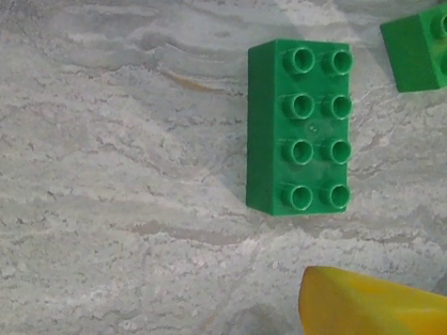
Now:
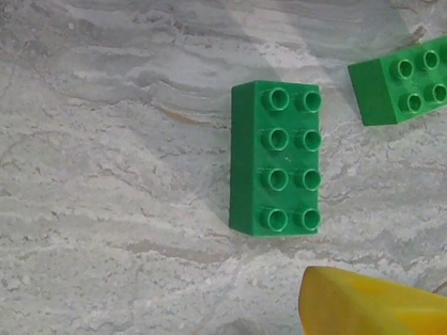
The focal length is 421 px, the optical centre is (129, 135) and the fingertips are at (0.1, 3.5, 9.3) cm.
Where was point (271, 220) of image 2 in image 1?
[294, 198]
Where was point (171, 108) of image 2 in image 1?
[180, 74]
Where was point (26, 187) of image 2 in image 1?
[18, 165]
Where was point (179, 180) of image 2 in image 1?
[189, 155]
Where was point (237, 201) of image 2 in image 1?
[256, 177]
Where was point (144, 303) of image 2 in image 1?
[153, 289]
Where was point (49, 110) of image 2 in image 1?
[42, 79]
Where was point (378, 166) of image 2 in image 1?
[413, 135]
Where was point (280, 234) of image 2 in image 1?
[304, 212]
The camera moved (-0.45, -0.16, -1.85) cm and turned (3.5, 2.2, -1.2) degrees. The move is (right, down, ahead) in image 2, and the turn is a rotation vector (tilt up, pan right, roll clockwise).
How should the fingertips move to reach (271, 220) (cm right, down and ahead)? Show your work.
In image 1: (294, 198)
Lens distortion: small
With the camera's turn undone = (294, 198) rotated by (-3.5, -2.2, 1.2) degrees = (276, 227)
Disparity in y = 227 - 220 = 7 px, too small to triangulate
Estimated depth ≈ 16.9 cm
Right of the camera = (x - centre x) × depth / focal length = (271 - 129) × 16.9 / 421 = 5.7 cm
Down from the camera = (y - centre y) × depth / focal length = (220 - 135) × 16.9 / 421 = 3.4 cm
From the fingertips = (right, down, depth) - fingertips = (5.7, 3.4, 16.9) - (0.1, 3.5, 9.3) = (5.6, -0.1, 7.6) cm
Between the fingers? no
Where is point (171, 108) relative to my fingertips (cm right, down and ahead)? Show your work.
In image 1: (180, 74)
Lens distortion: small
With the camera's turn undone = (180, 74) rotated by (-3.5, -2.2, 1.2) degrees = (164, 101)
Disparity in x = 164 - 171 = -7 px, too small to triangulate
Estimated depth ≈ 17.9 cm
Right of the camera = (x - centre x) × depth / focal length = (171 - 129) × 17.9 / 421 = 1.8 cm
Down from the camera = (y - centre y) × depth / focal length = (108 - 135) × 17.9 / 421 = -1.1 cm
From the fingertips = (right, down, depth) - fingertips = (1.8, -1.1, 17.9) - (0.1, 3.5, 9.3) = (1.7, -4.6, 8.6) cm
Between the fingers? no
